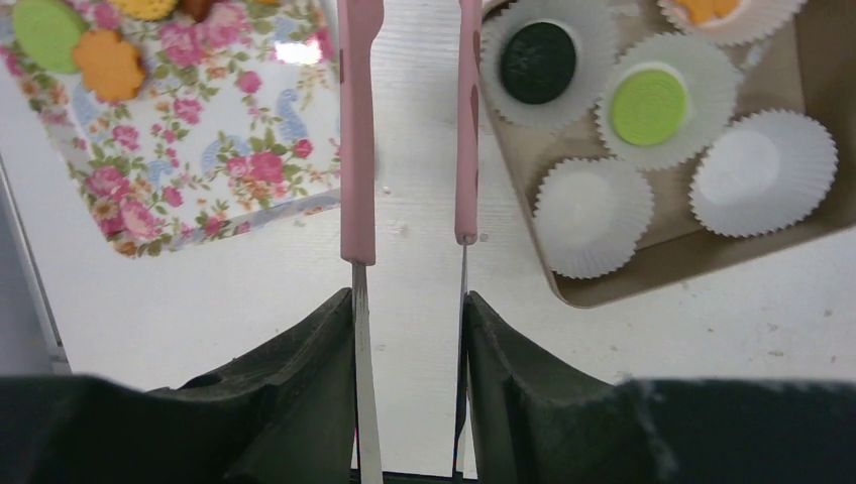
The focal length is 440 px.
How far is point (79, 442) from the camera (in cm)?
3.4
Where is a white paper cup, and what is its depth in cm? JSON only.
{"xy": [762, 180], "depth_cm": 28.2}
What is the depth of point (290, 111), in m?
0.293
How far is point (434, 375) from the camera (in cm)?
36.6
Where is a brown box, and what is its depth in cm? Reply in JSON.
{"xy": [800, 81], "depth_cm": 26.2}
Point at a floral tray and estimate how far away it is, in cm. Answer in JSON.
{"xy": [200, 160], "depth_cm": 31.0}
